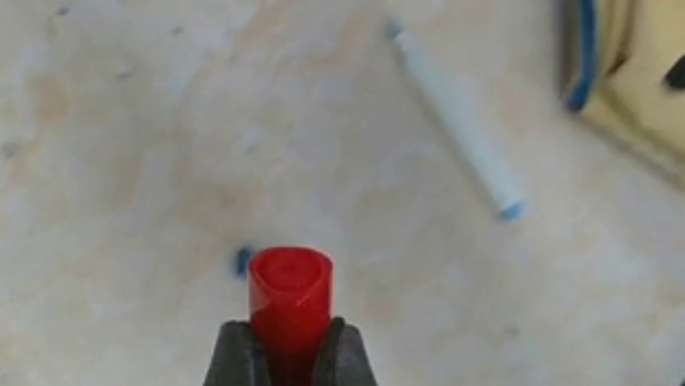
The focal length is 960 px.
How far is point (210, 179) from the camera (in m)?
0.39
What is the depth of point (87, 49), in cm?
37.5
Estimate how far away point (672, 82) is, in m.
0.24
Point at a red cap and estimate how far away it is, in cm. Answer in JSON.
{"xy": [291, 272], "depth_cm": 13.7}
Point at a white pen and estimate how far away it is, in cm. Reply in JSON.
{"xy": [421, 67], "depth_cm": 47.0}
